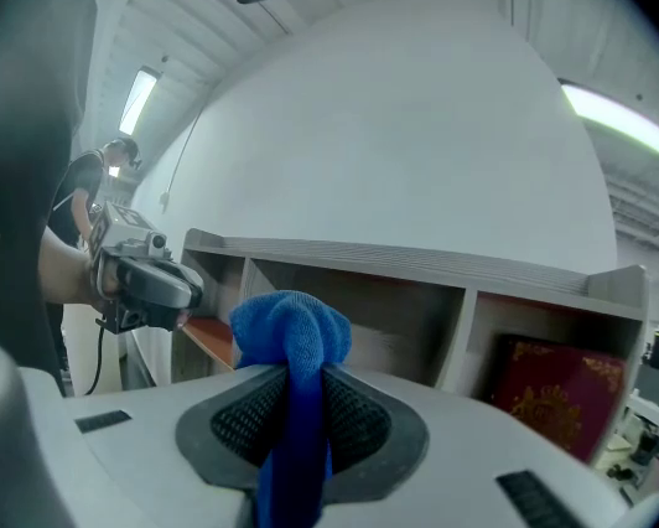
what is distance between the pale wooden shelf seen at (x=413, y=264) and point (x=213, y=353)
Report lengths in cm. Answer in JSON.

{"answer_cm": 39.7}

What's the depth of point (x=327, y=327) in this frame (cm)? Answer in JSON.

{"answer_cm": 10.1}

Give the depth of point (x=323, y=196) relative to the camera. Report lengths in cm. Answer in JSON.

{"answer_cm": 43.9}

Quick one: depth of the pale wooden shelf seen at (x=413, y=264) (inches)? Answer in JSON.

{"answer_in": 11.4}

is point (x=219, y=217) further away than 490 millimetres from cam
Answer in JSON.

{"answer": true}

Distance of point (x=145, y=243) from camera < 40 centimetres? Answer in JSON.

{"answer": true}

